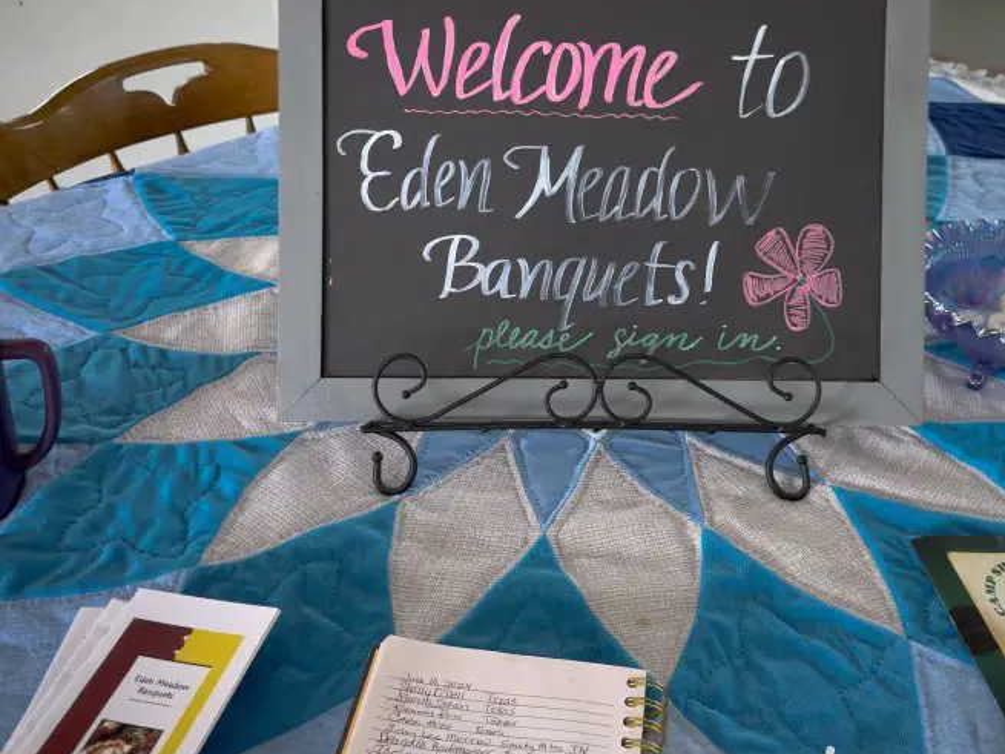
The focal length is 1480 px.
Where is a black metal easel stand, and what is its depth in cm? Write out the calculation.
Location: (593, 410)
Edge pixels: (376, 404), (812, 413)
Size in pixels = √((812 - 376)² + (413 - 404)²) = 436 px
Real size ≈ 25.2 cm
Distance from the camera = focal length × real size / size in pixels = 1480 × 25.2 / 436 = 85.5 cm
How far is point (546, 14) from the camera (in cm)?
82.8
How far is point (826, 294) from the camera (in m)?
0.85
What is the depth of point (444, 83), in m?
0.83
